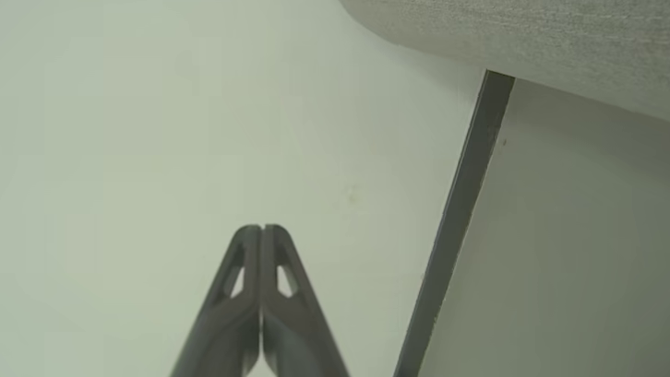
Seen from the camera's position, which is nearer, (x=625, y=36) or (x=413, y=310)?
(x=625, y=36)

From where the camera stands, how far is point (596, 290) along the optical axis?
57.0 centimetres

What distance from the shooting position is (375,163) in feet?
2.28

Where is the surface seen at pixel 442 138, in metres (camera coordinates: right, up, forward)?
(0.159, 0.073, 0.713)

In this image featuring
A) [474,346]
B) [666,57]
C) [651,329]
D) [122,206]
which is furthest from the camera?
[474,346]

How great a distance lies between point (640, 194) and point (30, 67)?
699 millimetres

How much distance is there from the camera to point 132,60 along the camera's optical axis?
1.733ft

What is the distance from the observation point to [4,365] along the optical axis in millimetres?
625

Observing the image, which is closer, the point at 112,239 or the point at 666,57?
the point at 666,57

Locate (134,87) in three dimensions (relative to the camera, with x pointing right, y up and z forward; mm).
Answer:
(-246, 125, 540)

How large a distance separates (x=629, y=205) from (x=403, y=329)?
17.99 inches

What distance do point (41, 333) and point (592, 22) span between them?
757 millimetres

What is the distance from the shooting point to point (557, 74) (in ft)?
0.80

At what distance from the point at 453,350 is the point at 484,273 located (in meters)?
0.17

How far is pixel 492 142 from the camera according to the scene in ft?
2.42

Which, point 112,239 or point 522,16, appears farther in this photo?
point 112,239

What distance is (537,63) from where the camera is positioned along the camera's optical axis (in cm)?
24.8

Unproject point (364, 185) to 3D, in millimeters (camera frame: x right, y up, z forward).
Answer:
(42, 3, 705)

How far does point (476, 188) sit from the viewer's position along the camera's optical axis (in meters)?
0.77

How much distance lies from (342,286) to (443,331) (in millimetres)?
226

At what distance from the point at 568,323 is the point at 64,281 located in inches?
27.41

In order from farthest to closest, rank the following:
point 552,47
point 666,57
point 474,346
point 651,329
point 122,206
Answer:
point 474,346, point 122,206, point 651,329, point 552,47, point 666,57

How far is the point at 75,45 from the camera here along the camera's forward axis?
0.50 metres
